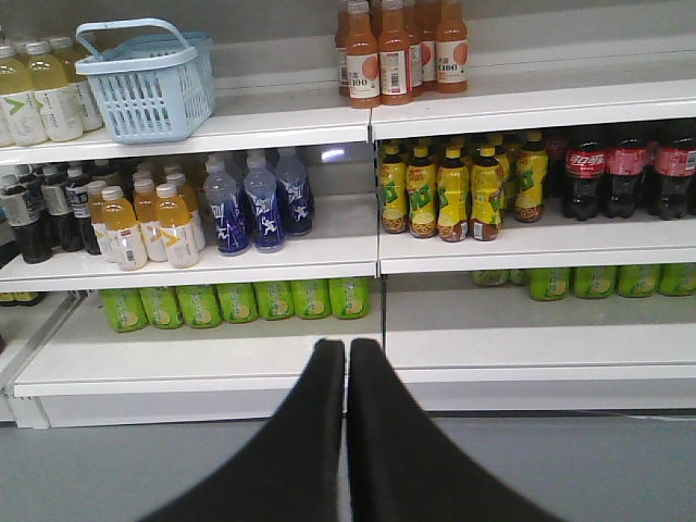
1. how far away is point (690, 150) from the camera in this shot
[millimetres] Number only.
1110
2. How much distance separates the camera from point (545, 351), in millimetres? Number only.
1227
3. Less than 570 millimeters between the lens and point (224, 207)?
no
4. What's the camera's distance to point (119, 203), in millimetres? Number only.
1154
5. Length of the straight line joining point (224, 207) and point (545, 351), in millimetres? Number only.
791
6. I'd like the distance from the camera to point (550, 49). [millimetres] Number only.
1253
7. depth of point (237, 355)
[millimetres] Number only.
1185
